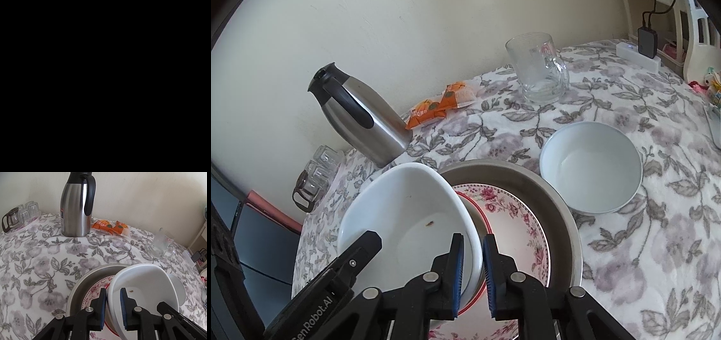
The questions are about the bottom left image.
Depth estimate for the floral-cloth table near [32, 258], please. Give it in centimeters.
Approximately 27cm.
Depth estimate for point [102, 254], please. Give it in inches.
I'd say 13in.
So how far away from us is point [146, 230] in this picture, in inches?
Somewhere near 22in.
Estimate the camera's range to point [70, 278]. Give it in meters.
Its depth is about 0.26m.
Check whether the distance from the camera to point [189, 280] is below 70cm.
Yes.
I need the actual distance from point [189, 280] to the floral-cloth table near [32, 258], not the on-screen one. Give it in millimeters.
Around 658mm.
